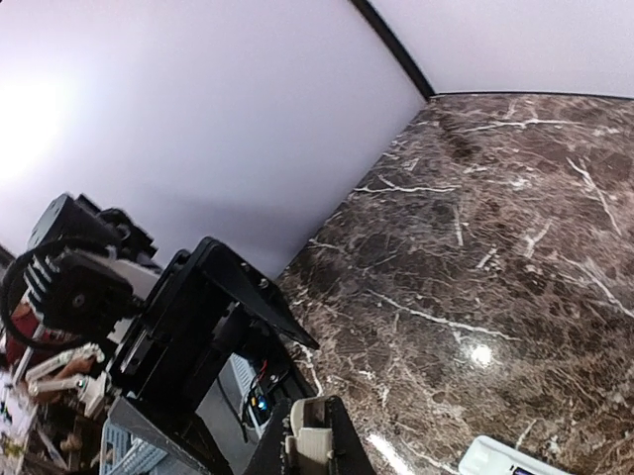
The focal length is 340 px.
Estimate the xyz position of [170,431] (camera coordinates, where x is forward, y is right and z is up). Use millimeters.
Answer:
(158, -77, -108)

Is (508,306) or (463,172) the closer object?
(508,306)

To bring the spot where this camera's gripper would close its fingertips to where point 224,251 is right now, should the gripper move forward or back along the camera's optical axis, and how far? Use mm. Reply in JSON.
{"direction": "forward", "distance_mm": 90}

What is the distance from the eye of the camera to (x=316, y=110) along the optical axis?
760 millimetres

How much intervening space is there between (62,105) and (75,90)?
41 mm

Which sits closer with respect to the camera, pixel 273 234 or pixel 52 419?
pixel 273 234

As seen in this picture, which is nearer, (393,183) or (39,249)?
(39,249)

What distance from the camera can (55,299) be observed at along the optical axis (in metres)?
0.12

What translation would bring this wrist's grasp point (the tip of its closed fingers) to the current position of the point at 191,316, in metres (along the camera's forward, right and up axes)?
(0.106, -0.073, 0.003)

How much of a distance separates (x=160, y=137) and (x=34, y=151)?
11.30 inches

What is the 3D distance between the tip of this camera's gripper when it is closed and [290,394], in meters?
0.48

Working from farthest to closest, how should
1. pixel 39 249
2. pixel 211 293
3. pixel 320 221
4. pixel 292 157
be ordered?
pixel 320 221
pixel 292 157
pixel 211 293
pixel 39 249

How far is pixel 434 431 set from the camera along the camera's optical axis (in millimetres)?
333

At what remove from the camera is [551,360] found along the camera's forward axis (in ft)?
0.95

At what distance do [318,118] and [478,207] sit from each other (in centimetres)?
43.5

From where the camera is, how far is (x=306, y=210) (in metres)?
0.81

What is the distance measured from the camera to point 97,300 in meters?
0.15

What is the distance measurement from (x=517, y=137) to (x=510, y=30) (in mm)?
219

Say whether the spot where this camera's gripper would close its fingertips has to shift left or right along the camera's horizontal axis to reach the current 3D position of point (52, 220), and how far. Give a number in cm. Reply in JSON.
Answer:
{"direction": "left", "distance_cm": 17.1}

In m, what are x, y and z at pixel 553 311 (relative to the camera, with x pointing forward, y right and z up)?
(0.319, 0.286, -0.085)

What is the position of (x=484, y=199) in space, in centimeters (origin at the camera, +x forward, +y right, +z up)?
(49.7, 28.7, 6.3)

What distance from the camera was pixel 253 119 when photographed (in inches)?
27.92

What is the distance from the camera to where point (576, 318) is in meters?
0.29

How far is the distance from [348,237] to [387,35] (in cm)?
54.4

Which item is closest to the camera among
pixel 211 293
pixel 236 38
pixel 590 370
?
pixel 211 293

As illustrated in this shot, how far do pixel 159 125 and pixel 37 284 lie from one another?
605 mm

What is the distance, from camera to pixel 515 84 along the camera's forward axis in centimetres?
59.3
